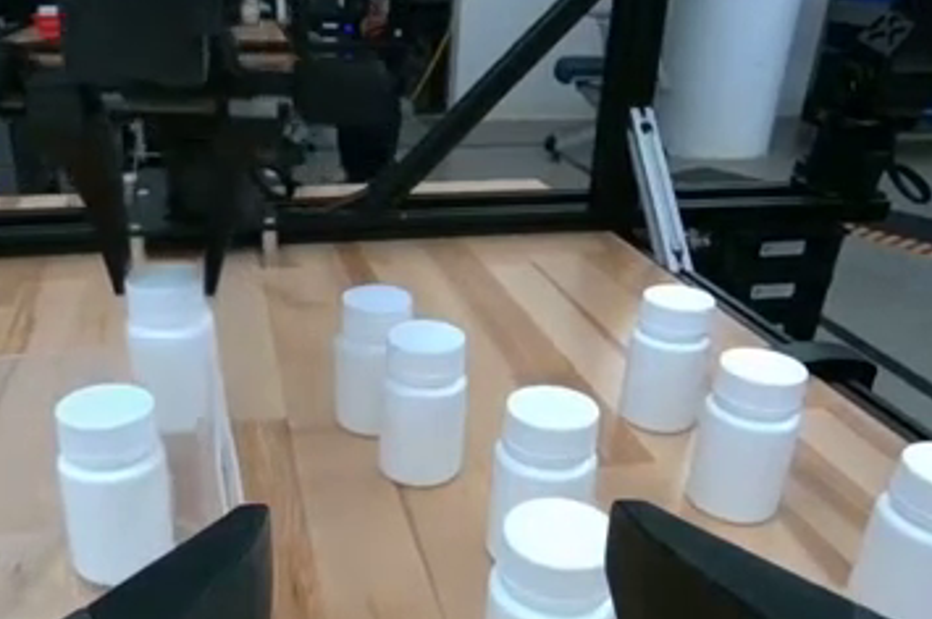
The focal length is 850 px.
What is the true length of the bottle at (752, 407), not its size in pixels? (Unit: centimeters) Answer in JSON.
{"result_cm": 7.8}
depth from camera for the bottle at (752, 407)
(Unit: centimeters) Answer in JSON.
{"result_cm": 35.4}
